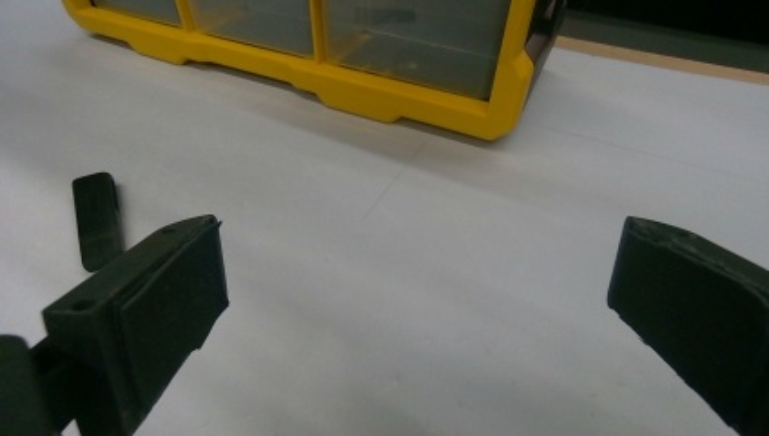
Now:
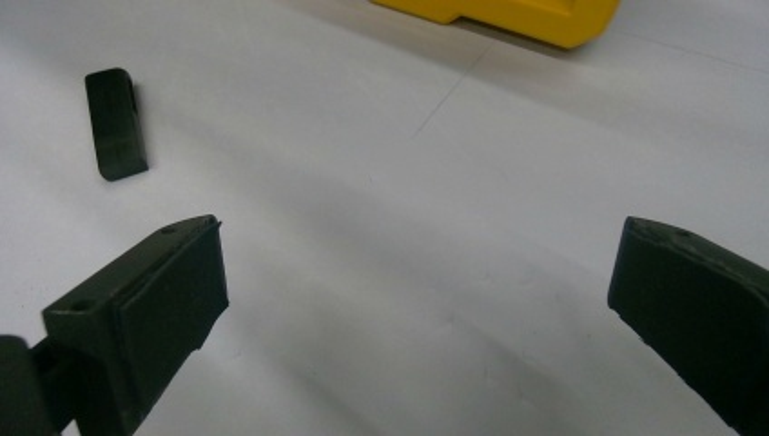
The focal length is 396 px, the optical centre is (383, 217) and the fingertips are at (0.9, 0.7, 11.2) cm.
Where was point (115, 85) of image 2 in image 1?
[100, 187]
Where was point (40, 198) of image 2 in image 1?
[23, 292]
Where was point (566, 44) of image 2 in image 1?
[489, 137]
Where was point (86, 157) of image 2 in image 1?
[69, 252]
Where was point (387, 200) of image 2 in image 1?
[341, 276]
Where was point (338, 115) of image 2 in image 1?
[297, 204]
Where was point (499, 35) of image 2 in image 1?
[435, 131]
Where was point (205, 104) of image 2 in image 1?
[181, 200]
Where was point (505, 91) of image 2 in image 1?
[440, 177]
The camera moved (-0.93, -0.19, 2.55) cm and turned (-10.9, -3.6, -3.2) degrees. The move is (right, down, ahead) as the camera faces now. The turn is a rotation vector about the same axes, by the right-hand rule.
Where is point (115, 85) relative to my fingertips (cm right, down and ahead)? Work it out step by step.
Same point in image 1: (100, 187)
Lens distortion: small
Corrected for the turn = (100, 187) rotated by (10.9, 3.6, 3.2) degrees = (131, 97)
Disparity in x = 131 − 115 = 16 px
Pixels from centre = 131 − 383 = -252 px
Depth = (focal length × move right − pixels from centre × move ahead) / disparity = (396 × (-0.93) − (-252) × 2.55) / 16 = (-368.28 − (-642.6)) / 16 = 274.32 / 16 = 17.1 cm
Right of the camera ≈ -11.7 cm
Down from the camera ≈ -5.8 cm
From the fingertips = (right, down, depth) − fingertips = (-11.7, -5.8, 17.1) − (0.9, 0.7, 11.2) = (-12.6, -6.5, 5.9) cm
Would the fingertips close on that exact spot? no
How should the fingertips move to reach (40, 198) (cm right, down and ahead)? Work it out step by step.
Same point in image 1: (23, 292)
Lens distortion: small
Corrected for the turn = (23, 292) rotated by (10.9, 3.6, 3.2) degrees = (69, 196)
Disparity in x = 69 − 40 = 29 px
Pixels from centre = 69 − 383 = -314 px
Depth = (focal length × move right − pixels from centre × move ahead) / disparity = (396 × (-0.93) − (-314) × 2.55) / 29 = (-368.28 − (-800.7)) / 29 = 432.42 / 29 = 14.9 cm
Right of the camera ≈ -13.1 cm
Down from the camera ≈ -0.7 cm
From the fingertips = (right, down, depth) − fingertips = (-13.1, -0.7, 14.9) − (0.9, 0.7, 11.2) = (-14.0, -1.4, 3.7) cm
Would the fingertips close on that exact spot? no
